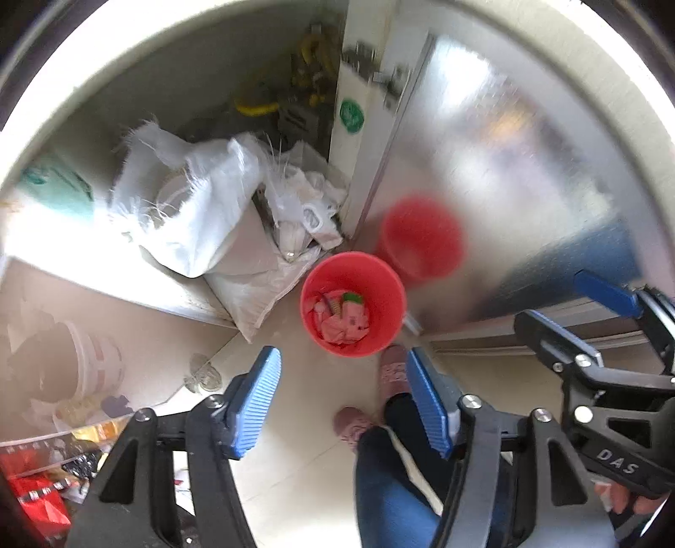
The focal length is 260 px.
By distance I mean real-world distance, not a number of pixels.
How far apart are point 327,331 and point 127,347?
67.1 cm

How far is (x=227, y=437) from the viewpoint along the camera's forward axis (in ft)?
0.193

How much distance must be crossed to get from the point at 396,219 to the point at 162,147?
376mm

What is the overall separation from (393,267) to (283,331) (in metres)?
0.366

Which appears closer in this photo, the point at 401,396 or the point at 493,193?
the point at 493,193

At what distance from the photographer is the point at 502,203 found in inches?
9.07

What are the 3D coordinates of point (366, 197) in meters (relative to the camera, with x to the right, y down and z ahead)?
(0.043, -0.144, 0.416)

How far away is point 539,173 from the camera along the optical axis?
166 millimetres

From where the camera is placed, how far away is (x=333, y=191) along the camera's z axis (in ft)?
1.518

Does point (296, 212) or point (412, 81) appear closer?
point (412, 81)

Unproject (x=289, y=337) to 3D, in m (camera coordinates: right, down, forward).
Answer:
(-0.148, 0.154, 0.719)

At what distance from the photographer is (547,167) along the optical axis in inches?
6.04

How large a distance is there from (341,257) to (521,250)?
1.185ft

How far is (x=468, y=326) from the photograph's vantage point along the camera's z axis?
1.513ft

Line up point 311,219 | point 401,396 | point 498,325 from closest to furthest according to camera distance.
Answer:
point 498,325
point 311,219
point 401,396

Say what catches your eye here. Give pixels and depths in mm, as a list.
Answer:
- shiny metal door (506, 177): 202 mm
- red bucket (382, 295): 614 mm

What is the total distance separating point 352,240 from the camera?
1.959ft

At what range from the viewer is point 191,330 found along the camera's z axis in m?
0.665
